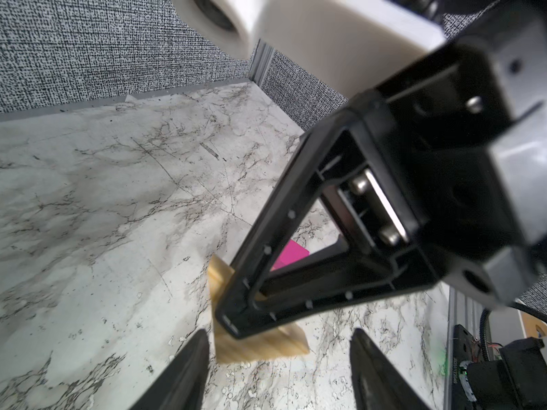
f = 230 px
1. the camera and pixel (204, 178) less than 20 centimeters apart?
no
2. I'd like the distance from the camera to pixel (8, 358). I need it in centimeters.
19.7 centimeters
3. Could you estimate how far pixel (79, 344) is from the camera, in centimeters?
21.9 centimeters
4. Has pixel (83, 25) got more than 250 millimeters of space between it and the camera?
yes
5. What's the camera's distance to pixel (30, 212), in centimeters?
26.3 centimeters
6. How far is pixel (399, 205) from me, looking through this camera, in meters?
0.072 meters
